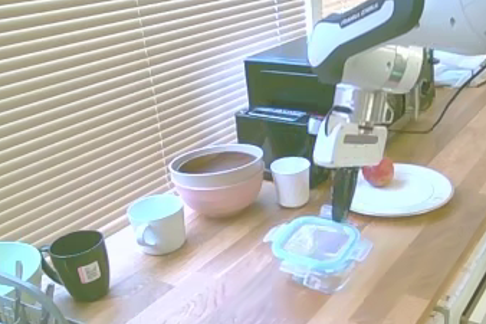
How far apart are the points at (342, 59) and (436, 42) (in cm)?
15.0
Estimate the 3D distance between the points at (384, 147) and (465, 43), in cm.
40.2
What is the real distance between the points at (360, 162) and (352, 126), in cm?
7.7
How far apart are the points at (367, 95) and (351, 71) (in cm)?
11.6
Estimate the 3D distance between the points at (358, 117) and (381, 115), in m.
0.046
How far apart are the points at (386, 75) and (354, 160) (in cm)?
17.4
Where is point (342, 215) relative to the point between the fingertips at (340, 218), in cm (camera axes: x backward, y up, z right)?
1.3, 0.5, 0.4
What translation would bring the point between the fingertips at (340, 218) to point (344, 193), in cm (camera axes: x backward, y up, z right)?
2.6, 4.2, 0.6
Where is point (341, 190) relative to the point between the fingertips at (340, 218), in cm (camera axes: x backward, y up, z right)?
2.5, 4.7, 0.1
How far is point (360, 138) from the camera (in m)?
0.948
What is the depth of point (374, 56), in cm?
79.4
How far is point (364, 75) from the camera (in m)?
0.806
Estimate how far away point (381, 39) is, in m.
0.688
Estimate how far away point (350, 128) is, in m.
0.903
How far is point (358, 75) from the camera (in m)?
0.804
